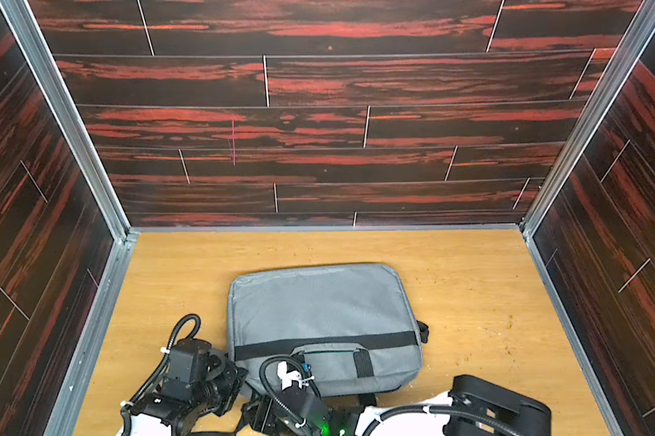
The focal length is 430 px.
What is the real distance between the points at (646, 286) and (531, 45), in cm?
53.1
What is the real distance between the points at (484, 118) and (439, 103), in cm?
12.3
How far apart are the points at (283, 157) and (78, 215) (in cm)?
53.0
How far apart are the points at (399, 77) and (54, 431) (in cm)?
105.5
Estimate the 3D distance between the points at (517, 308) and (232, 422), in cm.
74.0
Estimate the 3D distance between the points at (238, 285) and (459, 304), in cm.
55.3
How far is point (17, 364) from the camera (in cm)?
81.8
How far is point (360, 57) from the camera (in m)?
0.864
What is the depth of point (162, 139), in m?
1.015
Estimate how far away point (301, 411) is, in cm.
63.9
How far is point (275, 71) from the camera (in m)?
0.887
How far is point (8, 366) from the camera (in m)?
0.802
